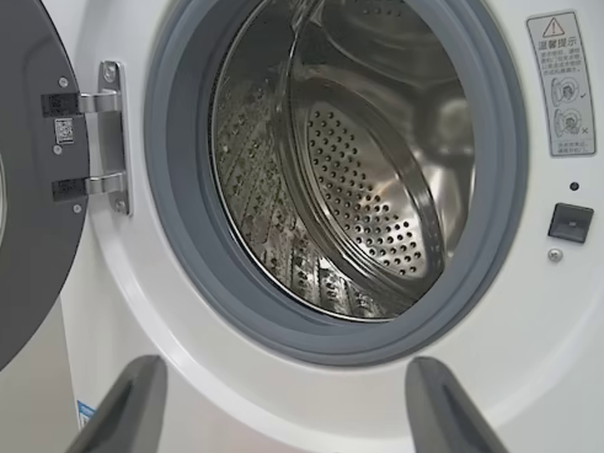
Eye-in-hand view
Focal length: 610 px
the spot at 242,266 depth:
61.9 centimetres.
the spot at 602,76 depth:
36.8 centimetres.
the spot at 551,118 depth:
38.7 centimetres.
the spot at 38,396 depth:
97.0 centimetres.
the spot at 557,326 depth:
40.6 centimetres.
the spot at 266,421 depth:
55.6 centimetres.
